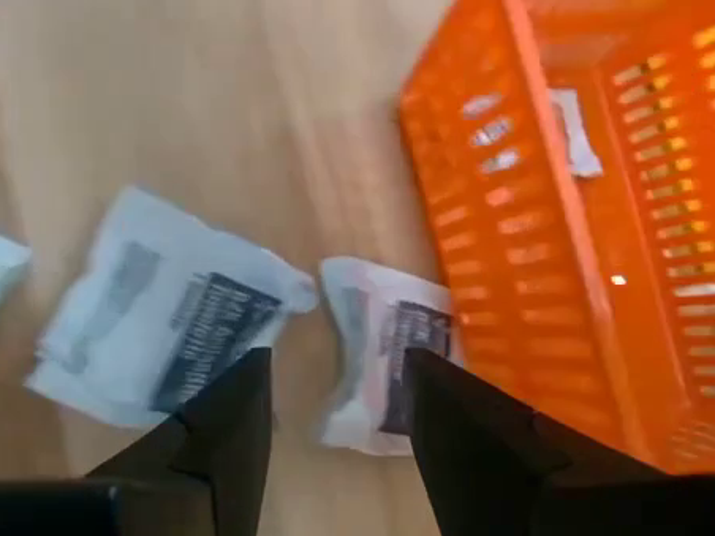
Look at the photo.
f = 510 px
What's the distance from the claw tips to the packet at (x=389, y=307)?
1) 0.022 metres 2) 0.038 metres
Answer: 2
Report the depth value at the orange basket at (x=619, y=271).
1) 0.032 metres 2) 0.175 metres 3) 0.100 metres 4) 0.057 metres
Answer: 2
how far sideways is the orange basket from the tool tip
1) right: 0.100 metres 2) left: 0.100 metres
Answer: 1
